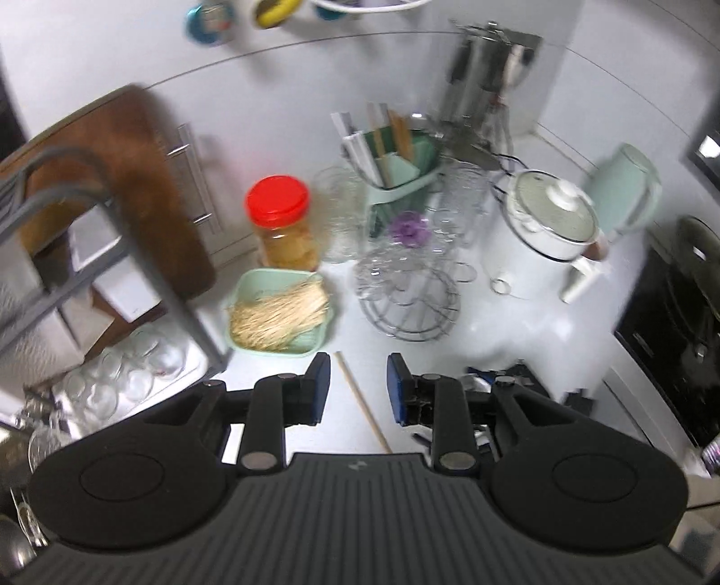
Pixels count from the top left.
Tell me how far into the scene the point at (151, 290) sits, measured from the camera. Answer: 0.280 meters
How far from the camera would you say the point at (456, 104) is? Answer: 0.556 meters
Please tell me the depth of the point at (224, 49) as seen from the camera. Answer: 0.290 meters
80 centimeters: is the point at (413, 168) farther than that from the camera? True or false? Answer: False
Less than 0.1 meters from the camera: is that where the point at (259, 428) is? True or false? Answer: True
